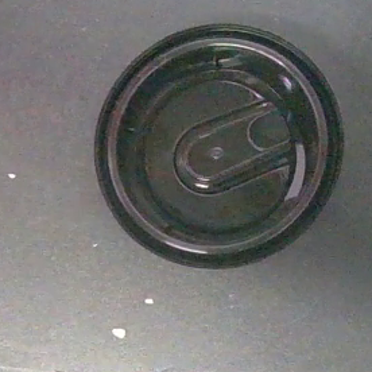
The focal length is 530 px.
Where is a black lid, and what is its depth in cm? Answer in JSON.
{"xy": [218, 145], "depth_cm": 20.5}
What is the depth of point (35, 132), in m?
0.224
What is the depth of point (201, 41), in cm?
19.4
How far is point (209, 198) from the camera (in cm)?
20.7
